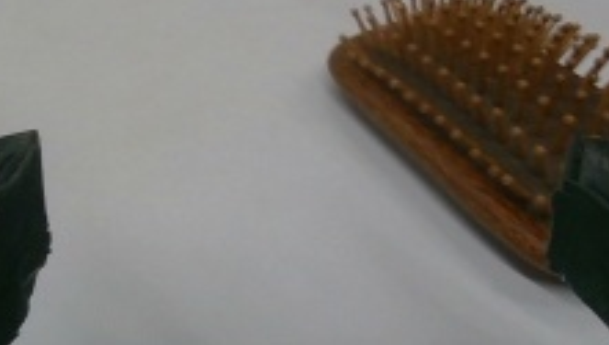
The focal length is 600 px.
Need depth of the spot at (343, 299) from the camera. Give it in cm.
Around 17.5 cm.
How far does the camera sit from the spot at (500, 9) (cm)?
Around 23.2 cm.
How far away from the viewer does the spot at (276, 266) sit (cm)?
Around 18.2 cm.
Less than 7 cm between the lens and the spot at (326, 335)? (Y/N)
N.
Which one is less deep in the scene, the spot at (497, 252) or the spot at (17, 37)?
The spot at (497, 252).
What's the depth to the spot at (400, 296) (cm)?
Around 17.8 cm.
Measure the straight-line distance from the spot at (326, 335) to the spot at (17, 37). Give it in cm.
Around 19.5 cm.
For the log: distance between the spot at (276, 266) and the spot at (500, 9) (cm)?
Around 13.1 cm.
